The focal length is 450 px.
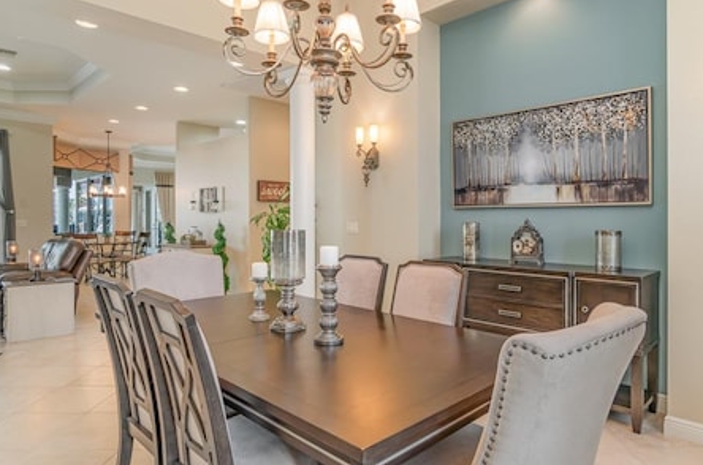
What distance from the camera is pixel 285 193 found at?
697 cm

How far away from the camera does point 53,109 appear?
734cm

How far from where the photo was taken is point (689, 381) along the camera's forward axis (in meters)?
2.48

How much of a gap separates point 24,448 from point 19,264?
450 cm

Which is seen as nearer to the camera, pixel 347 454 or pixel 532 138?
pixel 347 454

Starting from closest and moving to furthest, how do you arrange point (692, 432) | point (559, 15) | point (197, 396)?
point (197, 396) → point (692, 432) → point (559, 15)

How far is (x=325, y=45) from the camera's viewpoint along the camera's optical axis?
2.08m

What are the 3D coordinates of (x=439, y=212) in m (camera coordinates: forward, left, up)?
(3.99, -0.79, 0.18)

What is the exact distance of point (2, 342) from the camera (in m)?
4.83

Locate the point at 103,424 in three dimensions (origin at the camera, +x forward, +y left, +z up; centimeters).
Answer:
(287, 150, -117)

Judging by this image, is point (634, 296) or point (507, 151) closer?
point (634, 296)

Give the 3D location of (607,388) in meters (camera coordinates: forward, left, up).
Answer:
(1.09, -0.63, -0.38)

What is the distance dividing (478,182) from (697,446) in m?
2.17

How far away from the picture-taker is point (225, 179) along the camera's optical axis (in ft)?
24.3

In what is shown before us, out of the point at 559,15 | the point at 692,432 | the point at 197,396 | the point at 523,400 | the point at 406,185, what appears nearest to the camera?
the point at 523,400

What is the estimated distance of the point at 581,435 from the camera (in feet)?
3.55

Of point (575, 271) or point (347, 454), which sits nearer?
point (347, 454)

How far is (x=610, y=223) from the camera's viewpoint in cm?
298

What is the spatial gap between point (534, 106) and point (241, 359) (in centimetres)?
280

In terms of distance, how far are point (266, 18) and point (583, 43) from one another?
2183 millimetres

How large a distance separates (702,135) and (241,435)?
2.74 meters

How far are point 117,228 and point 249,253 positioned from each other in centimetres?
582

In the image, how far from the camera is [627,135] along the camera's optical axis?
2840 mm
